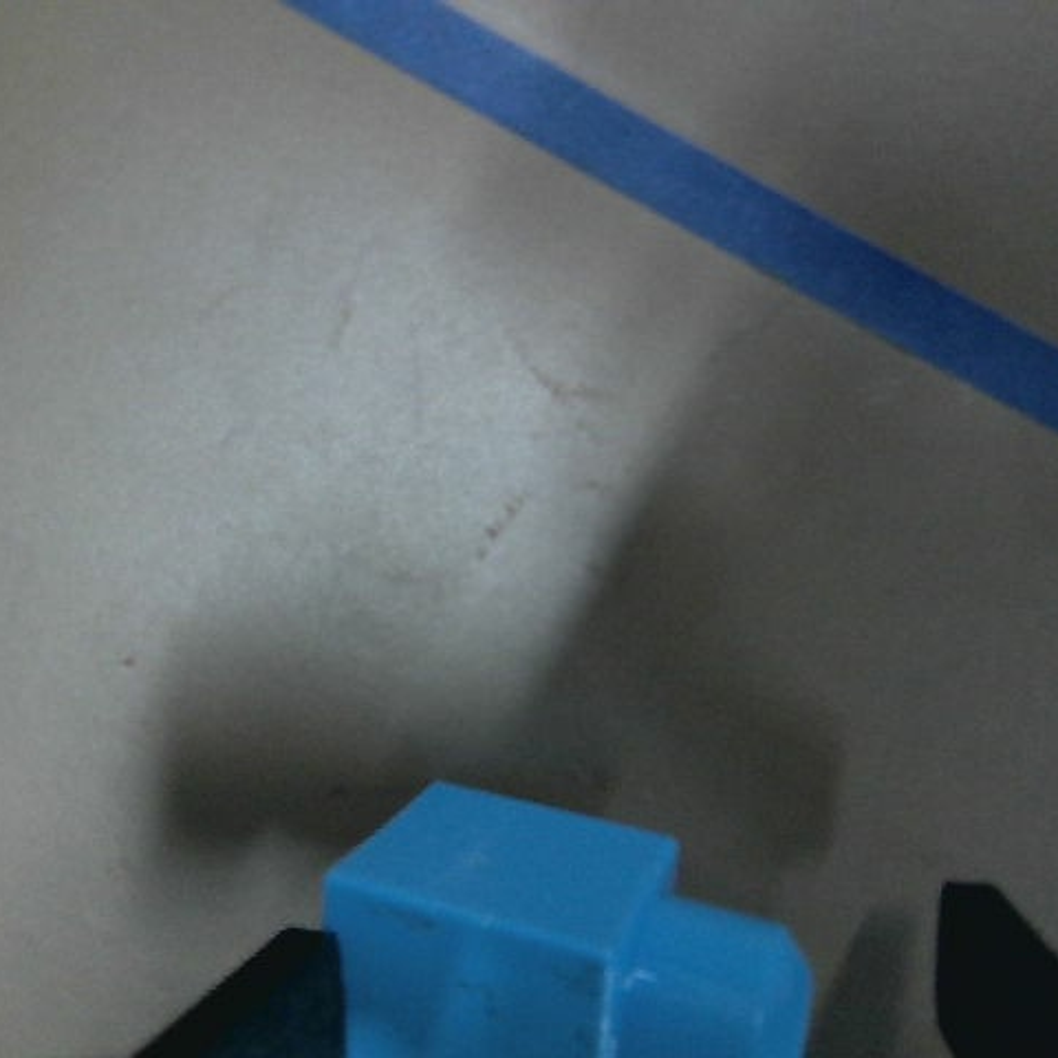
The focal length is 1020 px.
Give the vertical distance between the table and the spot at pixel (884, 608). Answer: 0.0 cm
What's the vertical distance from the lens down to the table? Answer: 14.3 cm
